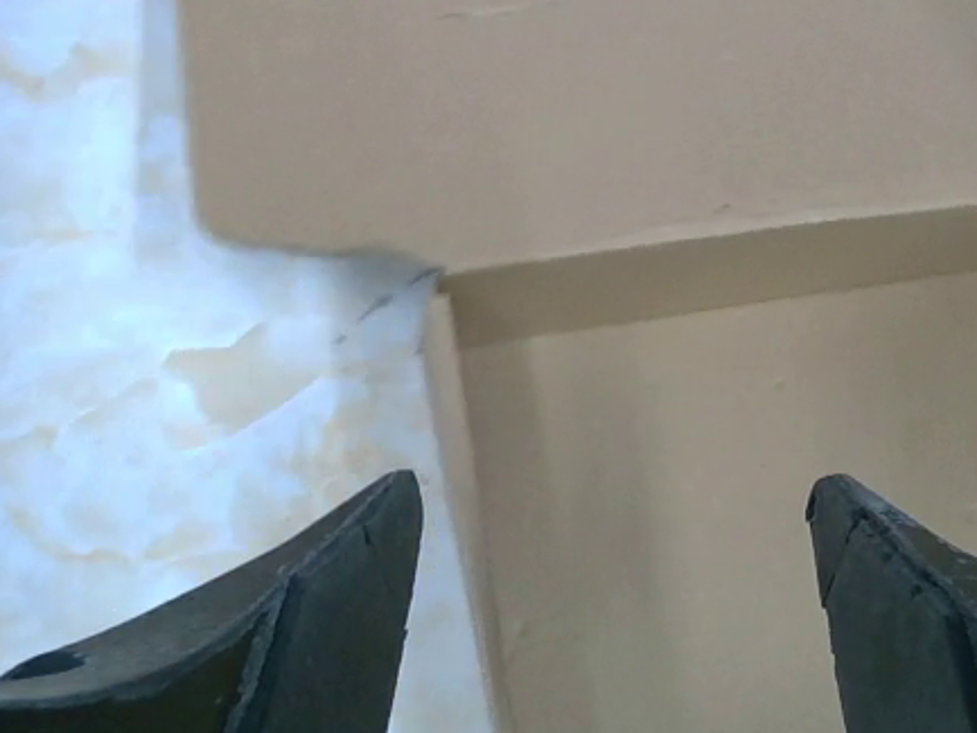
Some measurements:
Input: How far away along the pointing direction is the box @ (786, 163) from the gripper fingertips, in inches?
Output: 5.3 in
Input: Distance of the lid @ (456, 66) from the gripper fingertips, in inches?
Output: 6.6 in
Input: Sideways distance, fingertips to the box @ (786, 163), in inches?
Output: right 1.8 in
